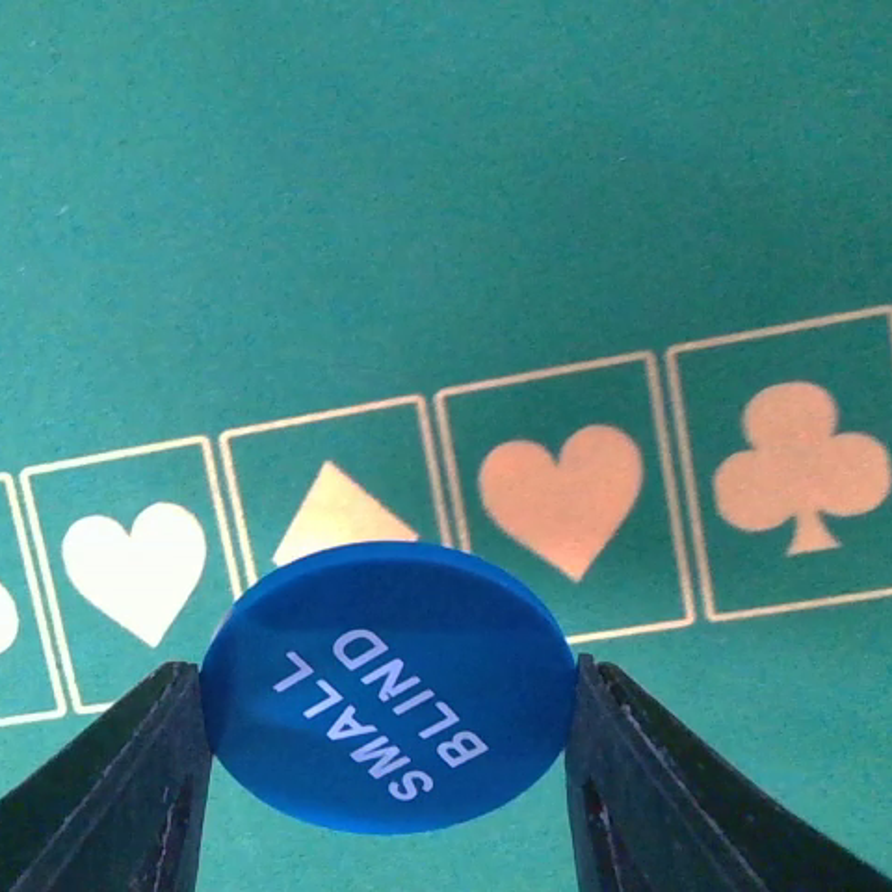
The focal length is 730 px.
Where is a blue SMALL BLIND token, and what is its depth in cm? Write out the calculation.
Position in the image: (387, 682)
Opposite edges: (201, 688), (573, 688)
Size in pixels = 573 − 201 = 372 px
Real size ≈ 4.7 cm
Distance = focal length × real size ÷ size in pixels = 730 × 4.7 ÷ 372 = 9.2 cm
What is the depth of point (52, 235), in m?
0.151
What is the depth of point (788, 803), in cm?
14.7
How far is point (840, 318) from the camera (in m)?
0.137
